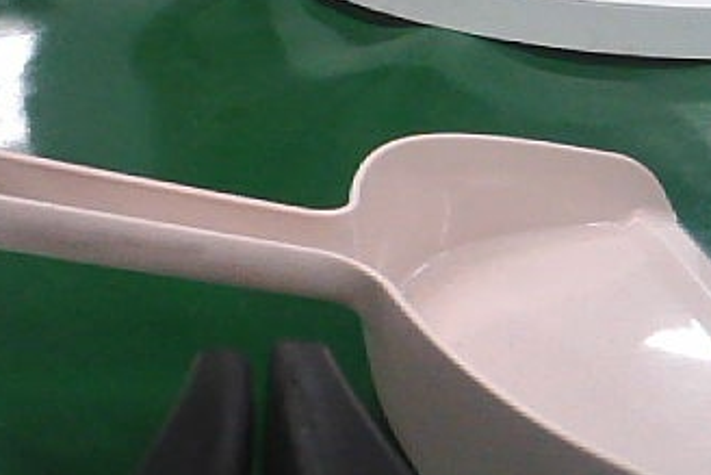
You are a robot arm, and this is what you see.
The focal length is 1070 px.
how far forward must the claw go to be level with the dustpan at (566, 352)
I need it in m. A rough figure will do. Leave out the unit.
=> 0.22
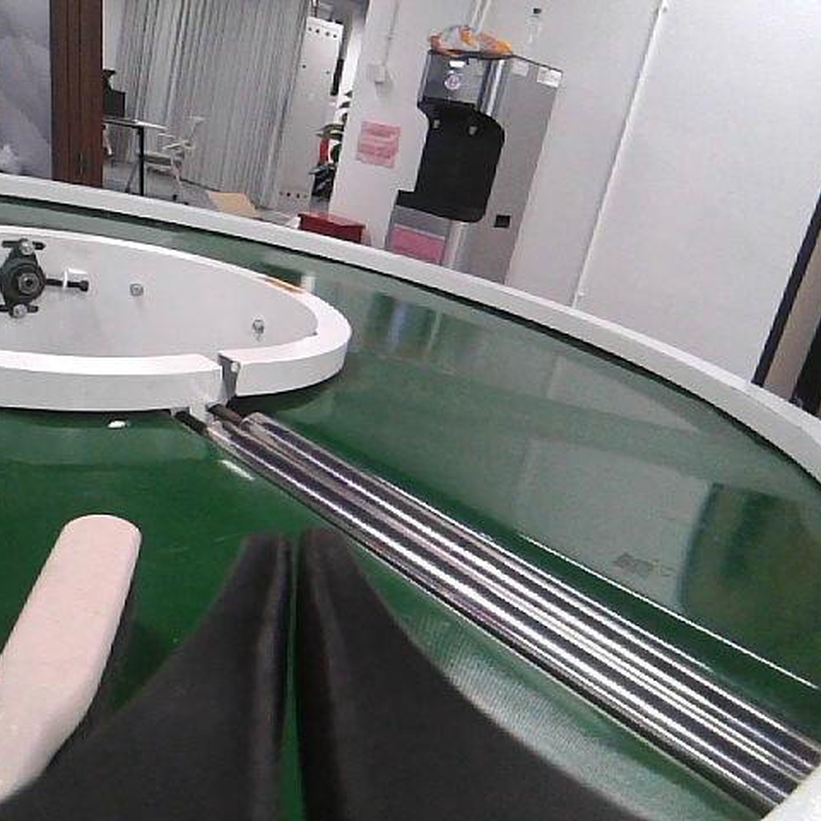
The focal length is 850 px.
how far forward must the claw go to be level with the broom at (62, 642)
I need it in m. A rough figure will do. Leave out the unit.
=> 0.16
